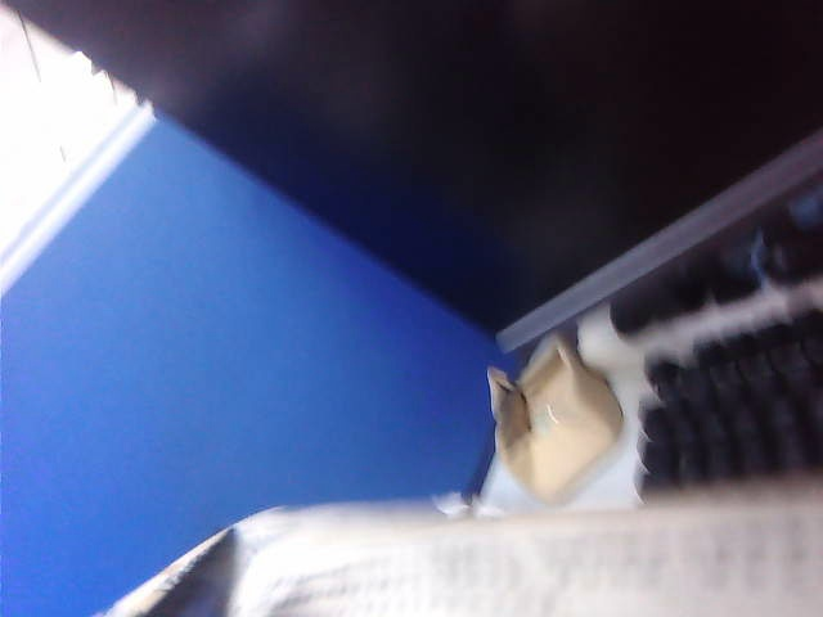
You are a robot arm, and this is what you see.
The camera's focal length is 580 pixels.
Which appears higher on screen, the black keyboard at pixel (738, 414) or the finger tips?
The black keyboard at pixel (738, 414).

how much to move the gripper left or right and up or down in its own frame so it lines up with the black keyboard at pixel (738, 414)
Right: 167 millimetres; down: 120 millimetres.

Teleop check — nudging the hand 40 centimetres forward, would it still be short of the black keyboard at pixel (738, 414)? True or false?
False.

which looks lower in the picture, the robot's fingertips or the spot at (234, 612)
The spot at (234, 612).

